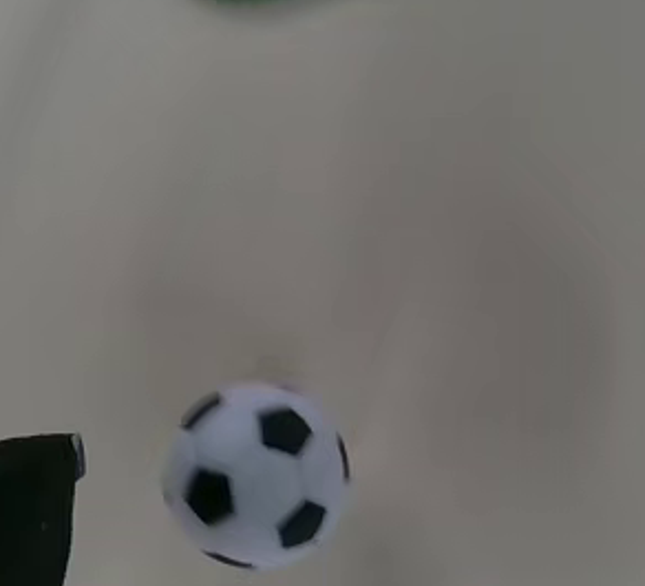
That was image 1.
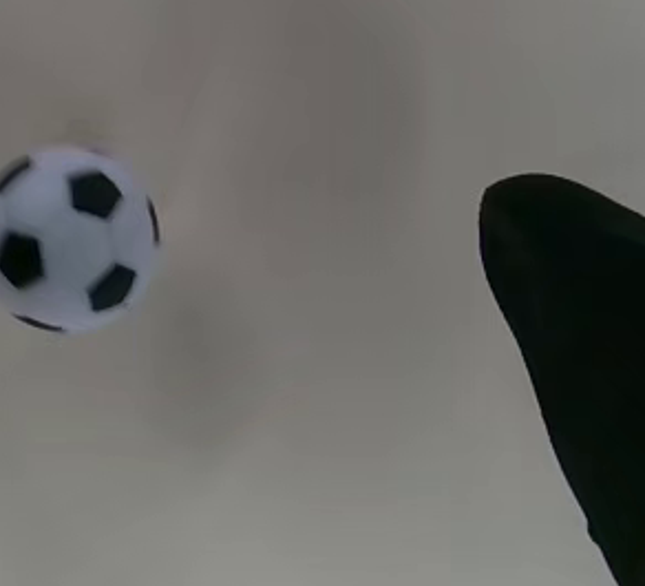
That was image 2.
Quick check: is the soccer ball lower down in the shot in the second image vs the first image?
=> no
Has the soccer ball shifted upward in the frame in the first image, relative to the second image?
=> no
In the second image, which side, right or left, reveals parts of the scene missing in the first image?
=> right
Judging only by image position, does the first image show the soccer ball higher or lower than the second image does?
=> lower
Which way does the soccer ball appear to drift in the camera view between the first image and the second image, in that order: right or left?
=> left
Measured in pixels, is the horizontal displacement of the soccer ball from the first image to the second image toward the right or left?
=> left
